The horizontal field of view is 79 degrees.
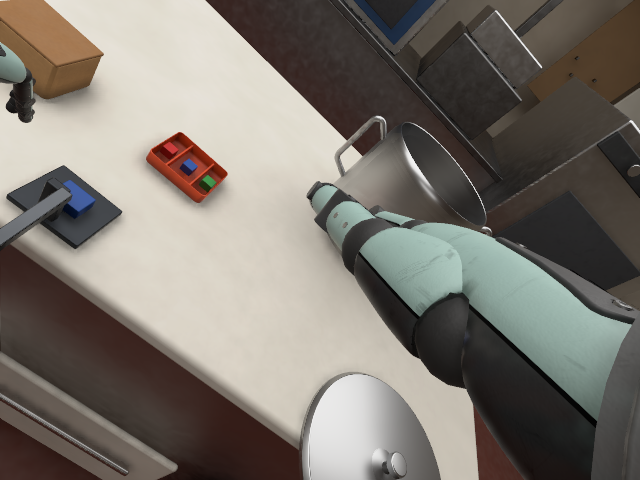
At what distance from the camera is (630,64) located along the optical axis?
3.810 metres

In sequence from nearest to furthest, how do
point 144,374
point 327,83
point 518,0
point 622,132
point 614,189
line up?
point 144,374, point 622,132, point 614,189, point 327,83, point 518,0

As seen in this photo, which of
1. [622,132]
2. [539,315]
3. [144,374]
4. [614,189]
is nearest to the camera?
[539,315]

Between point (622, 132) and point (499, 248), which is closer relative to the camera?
point (499, 248)

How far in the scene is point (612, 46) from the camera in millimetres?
3767

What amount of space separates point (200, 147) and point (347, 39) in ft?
6.786

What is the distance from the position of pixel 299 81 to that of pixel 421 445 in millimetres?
2580

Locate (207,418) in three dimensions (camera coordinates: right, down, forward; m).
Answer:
(-0.233, 0.370, 0.810)

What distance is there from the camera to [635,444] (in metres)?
0.038

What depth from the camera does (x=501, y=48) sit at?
8.371 ft

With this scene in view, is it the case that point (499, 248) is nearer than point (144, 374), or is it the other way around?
point (499, 248)

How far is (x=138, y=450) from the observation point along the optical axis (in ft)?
2.902

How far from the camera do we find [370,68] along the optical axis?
8.774 ft

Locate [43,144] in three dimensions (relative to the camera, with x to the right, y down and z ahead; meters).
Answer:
(-0.472, -0.163, 0.666)

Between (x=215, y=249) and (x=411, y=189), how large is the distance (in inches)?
18.38

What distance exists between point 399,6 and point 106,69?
2114 millimetres

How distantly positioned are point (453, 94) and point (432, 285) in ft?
9.513

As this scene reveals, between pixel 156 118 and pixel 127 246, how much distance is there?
365 mm

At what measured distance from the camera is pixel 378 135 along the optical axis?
2918 mm

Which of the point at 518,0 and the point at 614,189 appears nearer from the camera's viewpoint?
the point at 614,189

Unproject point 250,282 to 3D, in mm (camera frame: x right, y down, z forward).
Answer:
(-144, 88, 807)

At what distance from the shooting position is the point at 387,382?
92.1 centimetres

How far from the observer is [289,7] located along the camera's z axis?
2.589 metres
